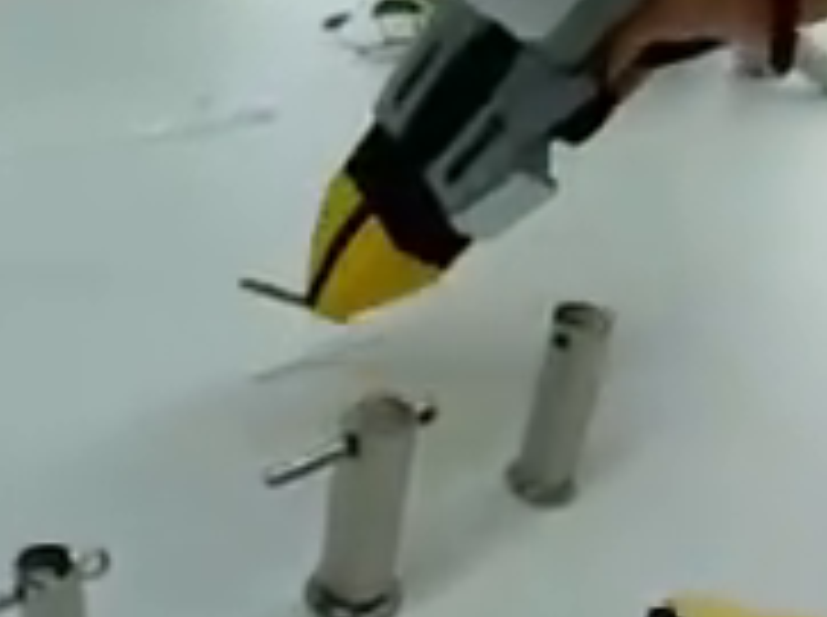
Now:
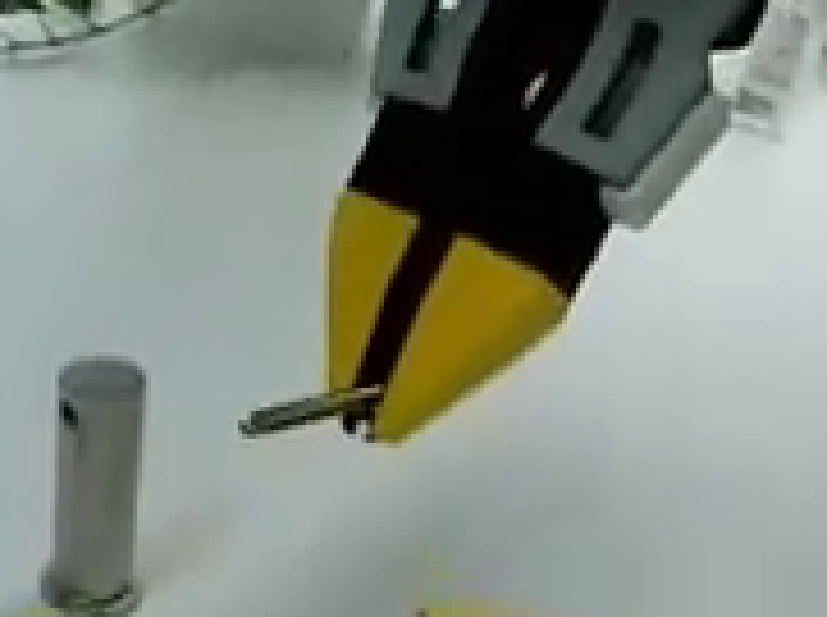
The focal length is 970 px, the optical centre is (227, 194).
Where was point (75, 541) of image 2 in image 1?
[548, 436]
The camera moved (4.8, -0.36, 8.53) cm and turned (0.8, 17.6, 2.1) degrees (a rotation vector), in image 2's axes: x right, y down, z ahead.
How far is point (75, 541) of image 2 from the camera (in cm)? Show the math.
Match in image 1: (548, 436)
Lens distortion: too large to triangulate
Depth ~ 21.4 cm
